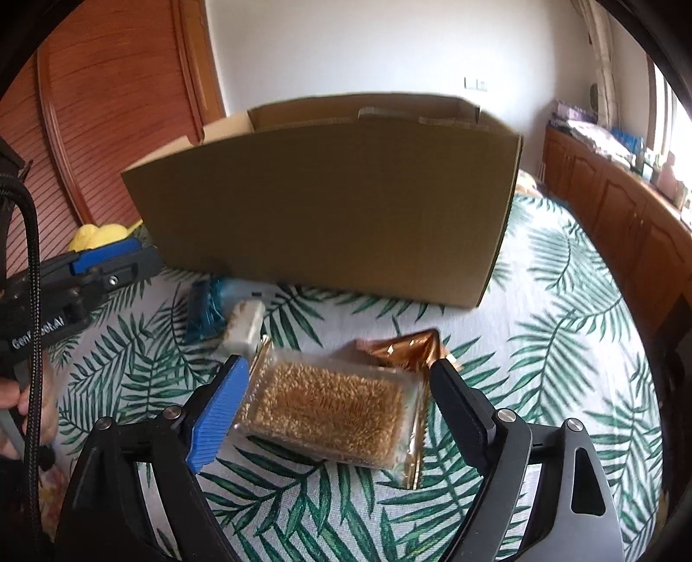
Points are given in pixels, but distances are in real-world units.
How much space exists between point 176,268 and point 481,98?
6.593ft

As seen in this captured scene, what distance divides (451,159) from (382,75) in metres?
1.876

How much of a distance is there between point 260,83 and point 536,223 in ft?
6.922

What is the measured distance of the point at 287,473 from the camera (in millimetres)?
109

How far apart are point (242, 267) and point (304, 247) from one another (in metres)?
0.067

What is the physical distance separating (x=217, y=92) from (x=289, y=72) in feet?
1.973

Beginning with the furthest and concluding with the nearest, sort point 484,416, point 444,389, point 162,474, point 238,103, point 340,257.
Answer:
point 238,103
point 340,257
point 444,389
point 484,416
point 162,474

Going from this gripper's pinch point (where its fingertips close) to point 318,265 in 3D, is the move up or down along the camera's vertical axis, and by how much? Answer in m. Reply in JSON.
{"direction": "up", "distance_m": 0.051}

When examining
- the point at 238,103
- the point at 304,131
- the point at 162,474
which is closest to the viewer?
the point at 162,474

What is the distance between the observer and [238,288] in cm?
21.2

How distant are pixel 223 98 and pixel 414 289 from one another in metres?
2.308

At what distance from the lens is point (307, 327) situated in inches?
6.95

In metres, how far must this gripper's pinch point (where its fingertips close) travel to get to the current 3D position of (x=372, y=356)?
0.017

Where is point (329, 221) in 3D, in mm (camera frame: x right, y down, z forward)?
(-5, -38, 150)

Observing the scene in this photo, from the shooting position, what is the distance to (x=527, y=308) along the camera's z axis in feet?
0.532

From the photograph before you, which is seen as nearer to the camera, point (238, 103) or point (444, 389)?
point (444, 389)

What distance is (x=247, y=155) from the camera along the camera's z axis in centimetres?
12.9

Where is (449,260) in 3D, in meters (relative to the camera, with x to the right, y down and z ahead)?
(0.065, -0.015, 0.146)

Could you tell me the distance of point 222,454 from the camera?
0.116 metres

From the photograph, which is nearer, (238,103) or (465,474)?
(465,474)

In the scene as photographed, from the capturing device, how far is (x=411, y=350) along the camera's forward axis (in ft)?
0.435

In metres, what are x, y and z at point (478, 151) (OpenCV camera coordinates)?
(0.063, -0.060, 0.096)

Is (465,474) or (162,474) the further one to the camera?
(465,474)

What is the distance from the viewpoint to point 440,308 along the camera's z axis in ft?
0.573

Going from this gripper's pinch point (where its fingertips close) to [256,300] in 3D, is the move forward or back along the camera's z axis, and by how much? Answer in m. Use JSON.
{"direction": "forward", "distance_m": 0.053}

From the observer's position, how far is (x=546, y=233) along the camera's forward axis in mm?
223

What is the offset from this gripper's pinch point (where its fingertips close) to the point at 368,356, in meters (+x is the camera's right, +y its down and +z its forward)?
(0.014, 0.000, 0.004)
